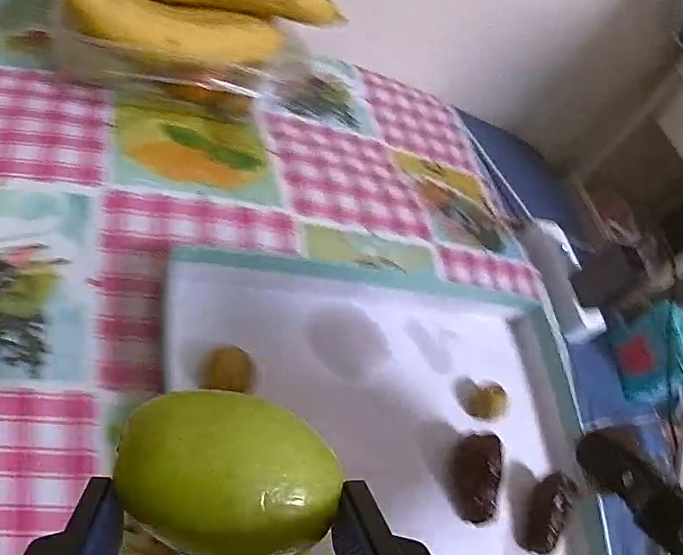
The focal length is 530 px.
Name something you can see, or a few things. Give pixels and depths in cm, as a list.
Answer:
- green mango-like fruit (228,477): 9.2 cm
- white tray (385,294): 33.9 cm

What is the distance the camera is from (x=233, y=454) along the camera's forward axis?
0.309ft

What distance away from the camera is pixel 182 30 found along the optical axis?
0.312 meters

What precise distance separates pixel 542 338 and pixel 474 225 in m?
0.116

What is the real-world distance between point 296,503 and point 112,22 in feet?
1.003

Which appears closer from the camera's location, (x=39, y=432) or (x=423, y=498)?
(x=39, y=432)

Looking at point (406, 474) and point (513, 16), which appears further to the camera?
point (513, 16)

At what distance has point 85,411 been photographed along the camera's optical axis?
214 millimetres

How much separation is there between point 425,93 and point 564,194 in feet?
0.778

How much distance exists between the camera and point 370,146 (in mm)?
462

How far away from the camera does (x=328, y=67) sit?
504 mm

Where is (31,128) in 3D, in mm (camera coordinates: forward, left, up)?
(279, 184, 99)

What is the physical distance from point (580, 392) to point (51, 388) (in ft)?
1.349

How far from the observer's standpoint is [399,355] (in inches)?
12.97

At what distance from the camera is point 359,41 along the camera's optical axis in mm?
517

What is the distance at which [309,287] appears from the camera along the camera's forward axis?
0.313 meters

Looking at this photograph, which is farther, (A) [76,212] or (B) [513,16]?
(B) [513,16]

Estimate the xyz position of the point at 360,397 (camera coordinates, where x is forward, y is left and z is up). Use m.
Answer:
(0.296, -0.012, -0.067)
